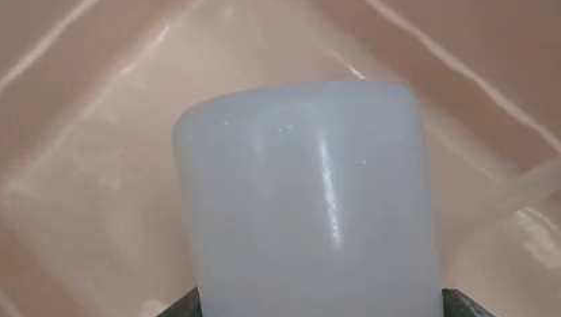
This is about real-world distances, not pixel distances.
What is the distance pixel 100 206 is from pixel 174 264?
1.72 inches

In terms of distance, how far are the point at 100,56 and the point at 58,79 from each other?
2.2 cm

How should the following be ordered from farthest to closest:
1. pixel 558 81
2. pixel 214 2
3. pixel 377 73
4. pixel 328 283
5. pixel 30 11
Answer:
pixel 214 2 → pixel 377 73 → pixel 30 11 → pixel 558 81 → pixel 328 283

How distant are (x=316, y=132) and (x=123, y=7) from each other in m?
0.18

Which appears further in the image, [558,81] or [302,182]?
[558,81]

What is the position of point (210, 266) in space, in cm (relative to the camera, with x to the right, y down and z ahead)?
(-1.4, 2.2, 12.5)

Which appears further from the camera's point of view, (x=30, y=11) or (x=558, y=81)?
(x=30, y=11)

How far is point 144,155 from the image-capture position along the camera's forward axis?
0.28 meters

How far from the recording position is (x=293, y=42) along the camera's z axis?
0.28m

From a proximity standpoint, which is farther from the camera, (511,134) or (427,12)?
(511,134)

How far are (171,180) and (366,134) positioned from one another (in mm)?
167

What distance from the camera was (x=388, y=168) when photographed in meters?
0.12

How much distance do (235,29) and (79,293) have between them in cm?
14.0

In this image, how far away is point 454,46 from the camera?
0.22m

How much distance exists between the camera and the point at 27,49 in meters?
0.25

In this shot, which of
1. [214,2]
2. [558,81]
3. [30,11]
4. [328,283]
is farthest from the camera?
[214,2]

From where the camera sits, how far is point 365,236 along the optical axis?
117 millimetres

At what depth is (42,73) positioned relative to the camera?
26.2 cm

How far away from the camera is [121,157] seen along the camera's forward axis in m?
0.28

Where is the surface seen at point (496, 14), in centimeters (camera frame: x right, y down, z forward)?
(6.9, -4.6, 18.1)

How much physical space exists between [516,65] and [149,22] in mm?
174

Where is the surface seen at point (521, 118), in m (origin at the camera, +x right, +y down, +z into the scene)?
(0.094, -0.016, 0.221)

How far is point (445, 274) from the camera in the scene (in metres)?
0.25
